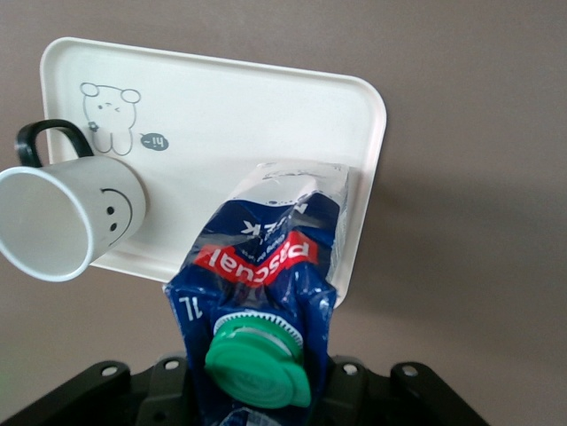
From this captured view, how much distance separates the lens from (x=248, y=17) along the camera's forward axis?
0.27 meters

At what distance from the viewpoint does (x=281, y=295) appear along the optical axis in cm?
10.5

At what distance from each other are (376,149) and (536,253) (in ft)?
0.55

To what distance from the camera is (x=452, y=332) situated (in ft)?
1.08

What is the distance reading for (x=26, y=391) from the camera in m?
0.47

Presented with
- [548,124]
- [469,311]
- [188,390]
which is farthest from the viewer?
[469,311]

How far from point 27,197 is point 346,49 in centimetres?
28.3

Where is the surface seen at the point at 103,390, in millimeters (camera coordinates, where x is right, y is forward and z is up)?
(-54, 100, -52)

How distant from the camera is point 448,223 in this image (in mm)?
297

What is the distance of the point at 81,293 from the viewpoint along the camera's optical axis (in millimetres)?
393

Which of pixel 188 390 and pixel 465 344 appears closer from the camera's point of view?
pixel 188 390

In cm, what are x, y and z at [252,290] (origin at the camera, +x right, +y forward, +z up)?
(-1.1, 11.1, -2.5)

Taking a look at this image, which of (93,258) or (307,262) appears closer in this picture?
(307,262)

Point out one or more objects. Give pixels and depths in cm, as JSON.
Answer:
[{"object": "green cap", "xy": [257, 357], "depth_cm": 9.8}]

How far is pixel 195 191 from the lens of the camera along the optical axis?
12.83 inches

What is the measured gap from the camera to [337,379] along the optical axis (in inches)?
4.33

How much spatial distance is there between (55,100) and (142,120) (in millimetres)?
84

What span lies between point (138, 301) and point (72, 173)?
174mm
